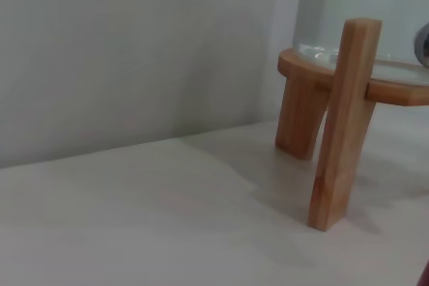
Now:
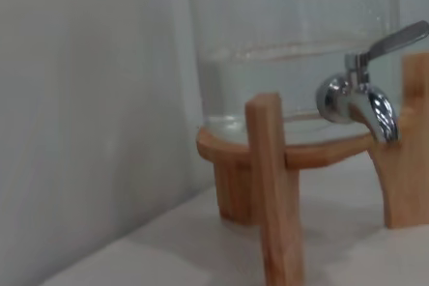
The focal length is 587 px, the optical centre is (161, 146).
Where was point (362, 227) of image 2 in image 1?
[413, 188]
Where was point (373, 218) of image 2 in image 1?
[425, 184]
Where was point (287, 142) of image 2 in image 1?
[373, 74]
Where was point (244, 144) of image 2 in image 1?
[329, 68]
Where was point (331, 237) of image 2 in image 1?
[381, 188]
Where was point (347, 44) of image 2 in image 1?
out of view
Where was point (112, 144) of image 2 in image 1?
[193, 47]
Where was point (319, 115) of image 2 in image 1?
[412, 60]
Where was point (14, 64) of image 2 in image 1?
out of view
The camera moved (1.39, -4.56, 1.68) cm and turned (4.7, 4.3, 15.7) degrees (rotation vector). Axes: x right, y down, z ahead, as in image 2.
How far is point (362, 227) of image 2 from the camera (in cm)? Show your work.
In image 1: (413, 188)
Lens distortion: small
Without the rotation = (413, 188) rotated by (-4.7, -4.3, -15.7) degrees = (372, 172)
Shift in y = 172 - 227 = -55 px
Pixels from centre = 172 - 146 = 26 px
Depth = (focal length * move down - pixels from centre * move ahead) / shift = (587 * (-4.56) - 26 * 1.68) / (-55) = (-2676.72 - 43.68) / (-55) = -2720.4 / (-55) = 49.5 cm
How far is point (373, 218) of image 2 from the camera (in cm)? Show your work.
In image 1: (425, 184)
Lens distortion: small
Without the rotation = (425, 184) rotated by (-4.7, -4.3, -15.7) degrees = (382, 165)
Shift in y = 165 - 218 = -53 px
Pixels from centre = 165 - 146 = 19 px
Depth = (focal length * move down - pixels from centre * move ahead) / shift = (587 * (-4.56) - 19 * 1.68) / (-53) = (-2676.72 - 31.92) / (-53) = -2708.64 / (-53) = 51.1 cm
